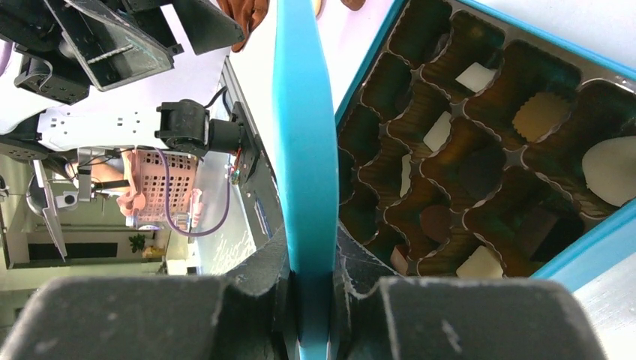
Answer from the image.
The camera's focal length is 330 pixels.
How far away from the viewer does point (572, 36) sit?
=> Approximately 6.9in.
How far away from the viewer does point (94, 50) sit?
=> Approximately 10.0in.
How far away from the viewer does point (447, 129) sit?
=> Approximately 9.0in.
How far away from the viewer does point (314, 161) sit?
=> Approximately 2.5in.
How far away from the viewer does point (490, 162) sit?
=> Approximately 8.0in.
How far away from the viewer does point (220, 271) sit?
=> Approximately 27.8in.
